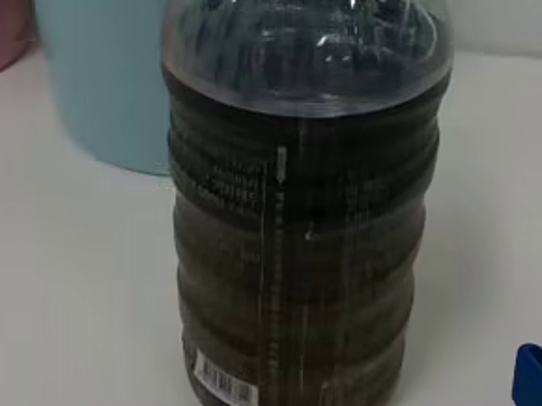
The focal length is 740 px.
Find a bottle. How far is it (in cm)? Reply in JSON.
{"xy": [309, 62], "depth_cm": 14.9}
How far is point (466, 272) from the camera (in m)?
0.281
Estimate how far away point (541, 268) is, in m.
0.283
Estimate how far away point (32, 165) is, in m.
0.343
